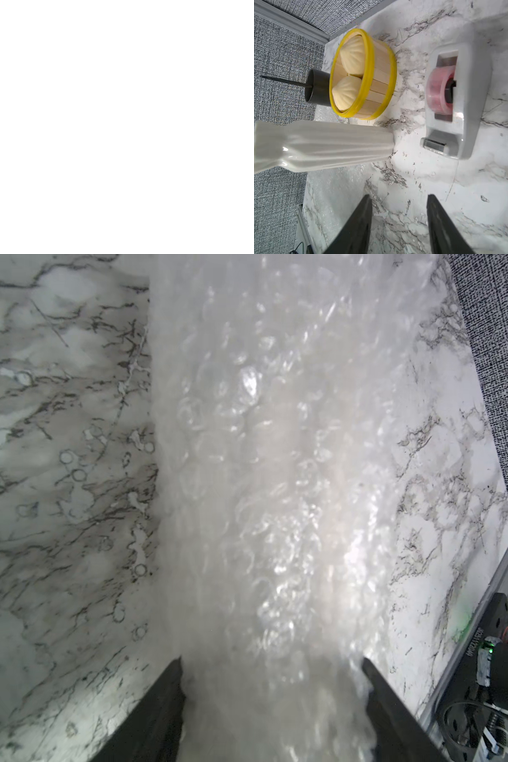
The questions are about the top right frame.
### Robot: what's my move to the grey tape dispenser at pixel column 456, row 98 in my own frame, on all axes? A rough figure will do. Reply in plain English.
It's 56 millimeters right, 45 millimeters up and 76 millimeters forward.

